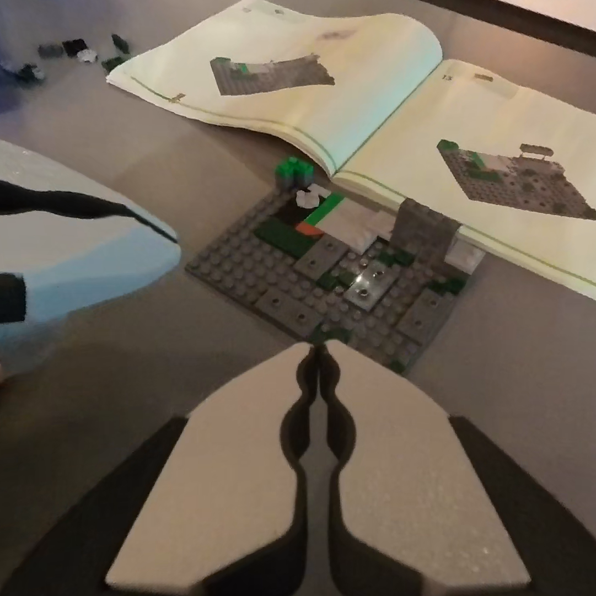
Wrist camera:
Along the viewing direction, how far away is point (173, 505)?
(1) 0.072 m (2) 0.050 m
1
Which is closer to the camera if you compare point (537, 312) and point (318, 52)?
(1) point (537, 312) (2) point (318, 52)
1
What distance is there between point (289, 143) and point (537, 312)?
(1) 0.342 m (2) 0.193 m (3) 0.604 m (4) 1.068 m
2
Point (32, 316) — depth?
(1) 0.186 m (2) 0.118 m (3) 0.293 m
2
Tell me how far into the scene point (289, 143) sits, measured from the camera.
(1) 0.530 m (2) 0.322 m
2
the depth at point (465, 81)?
(1) 0.364 m (2) 0.105 m (3) 0.195 m
1
